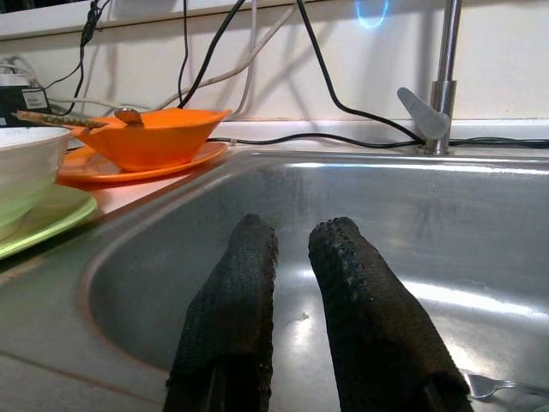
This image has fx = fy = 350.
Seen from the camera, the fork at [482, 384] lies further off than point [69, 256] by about 105 mm.
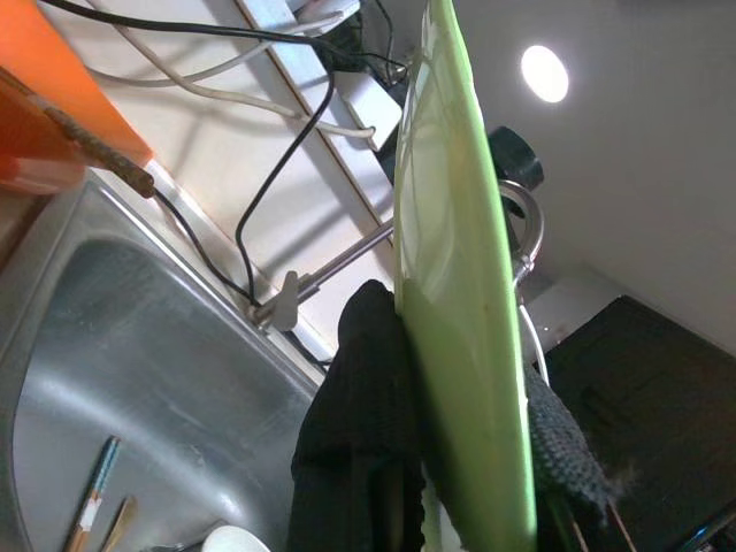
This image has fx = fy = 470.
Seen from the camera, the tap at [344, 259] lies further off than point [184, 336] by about 90 mm.
